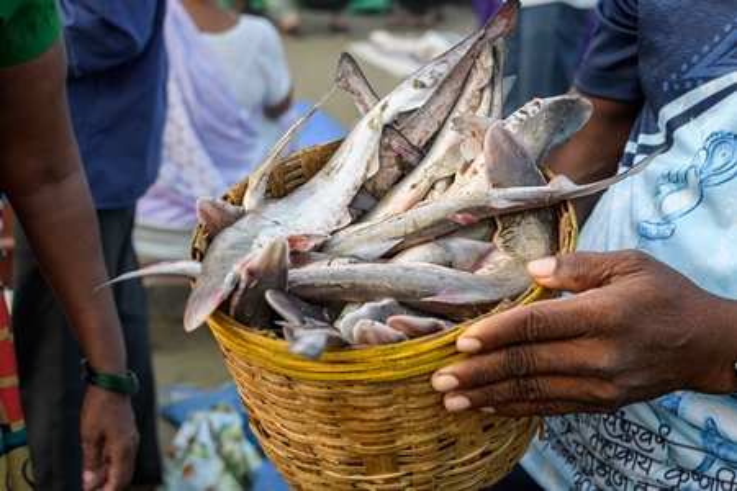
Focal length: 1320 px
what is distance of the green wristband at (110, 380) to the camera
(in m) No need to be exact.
1.46 m.

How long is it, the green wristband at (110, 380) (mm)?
63 mm.

